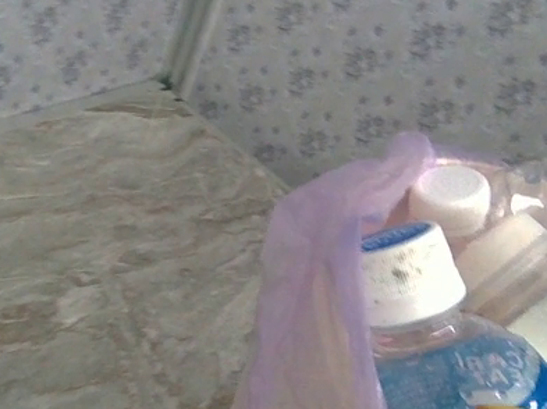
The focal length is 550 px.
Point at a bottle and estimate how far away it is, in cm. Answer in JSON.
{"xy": [451, 195], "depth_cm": 22.8}
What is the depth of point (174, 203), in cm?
63.2
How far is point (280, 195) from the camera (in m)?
0.71
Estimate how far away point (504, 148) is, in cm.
62.2
